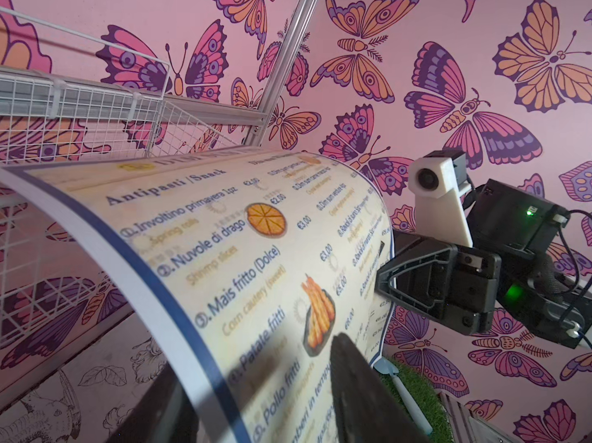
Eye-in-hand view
1. In order to align with the menu, should the arm translate left or right? Answer in a sentence.
Pretty sure it's left.
2. How far ahead along the tool axis is the menu from the TCP? Tell me briefly.
2.4 cm.
